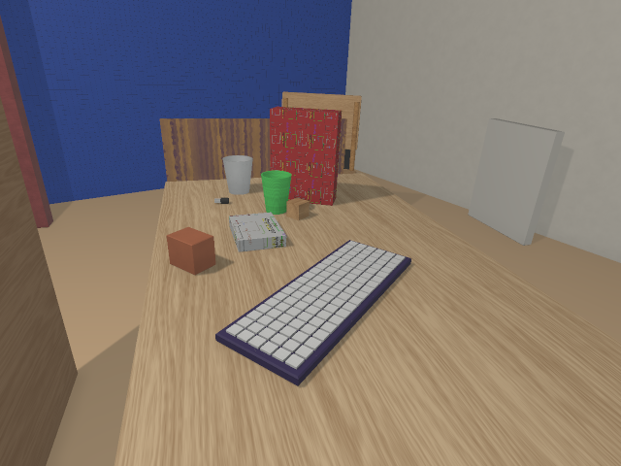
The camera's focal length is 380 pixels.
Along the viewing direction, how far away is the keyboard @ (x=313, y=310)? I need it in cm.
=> 53.1 cm
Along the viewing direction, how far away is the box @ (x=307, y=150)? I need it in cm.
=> 93.1 cm
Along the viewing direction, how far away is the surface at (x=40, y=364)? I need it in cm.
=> 102.1 cm
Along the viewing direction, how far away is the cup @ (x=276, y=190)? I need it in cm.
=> 87.3 cm
